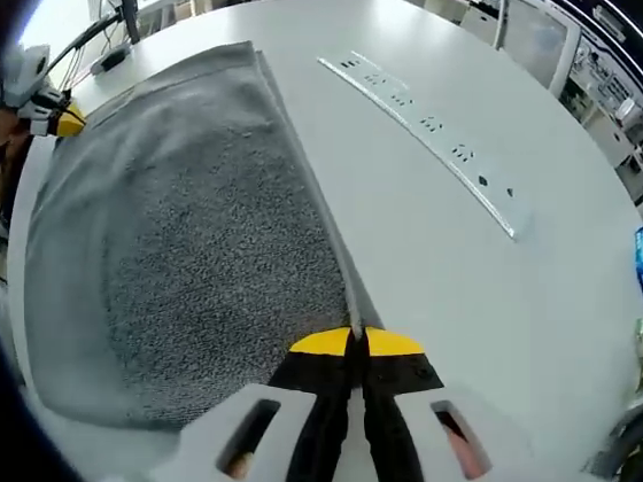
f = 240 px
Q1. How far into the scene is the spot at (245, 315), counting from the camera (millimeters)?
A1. 121 mm

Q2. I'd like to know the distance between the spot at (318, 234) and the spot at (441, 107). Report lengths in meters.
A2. 0.202 m

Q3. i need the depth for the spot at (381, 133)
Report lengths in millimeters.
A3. 184 mm

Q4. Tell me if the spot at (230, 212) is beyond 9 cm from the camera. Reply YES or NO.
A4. YES

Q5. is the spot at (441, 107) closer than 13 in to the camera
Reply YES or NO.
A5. YES

